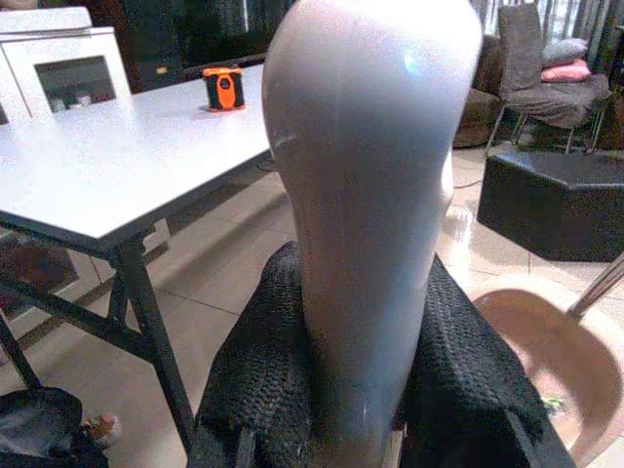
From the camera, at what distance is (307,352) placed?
6.2 cm

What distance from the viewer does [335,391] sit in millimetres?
64

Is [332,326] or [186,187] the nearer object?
[332,326]

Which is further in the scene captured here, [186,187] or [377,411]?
[186,187]

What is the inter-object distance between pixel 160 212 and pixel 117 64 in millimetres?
1103

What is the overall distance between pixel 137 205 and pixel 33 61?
3.155 feet

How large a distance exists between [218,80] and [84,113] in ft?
1.078

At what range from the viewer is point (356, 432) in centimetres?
6.7

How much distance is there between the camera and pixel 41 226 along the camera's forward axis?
391mm

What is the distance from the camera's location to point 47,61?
108.8 cm

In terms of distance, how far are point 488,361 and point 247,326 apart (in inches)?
1.43

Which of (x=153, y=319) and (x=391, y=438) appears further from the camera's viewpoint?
(x=153, y=319)

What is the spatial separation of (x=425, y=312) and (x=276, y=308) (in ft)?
0.079

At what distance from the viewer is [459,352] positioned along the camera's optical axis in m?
0.058

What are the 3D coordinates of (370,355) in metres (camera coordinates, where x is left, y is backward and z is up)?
(-0.008, -0.059, -0.018)

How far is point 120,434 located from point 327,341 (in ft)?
3.411

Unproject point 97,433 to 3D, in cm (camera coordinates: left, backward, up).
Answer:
(46.5, -85.7, -42.5)

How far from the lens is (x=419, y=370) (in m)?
0.061

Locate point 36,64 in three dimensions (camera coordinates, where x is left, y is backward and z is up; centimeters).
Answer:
(75.0, -107.4, 46.3)

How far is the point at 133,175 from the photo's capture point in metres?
0.494

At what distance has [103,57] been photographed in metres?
1.224

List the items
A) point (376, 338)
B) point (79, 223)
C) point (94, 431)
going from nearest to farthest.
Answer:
point (376, 338)
point (79, 223)
point (94, 431)

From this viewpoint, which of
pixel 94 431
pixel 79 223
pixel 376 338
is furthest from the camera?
pixel 94 431
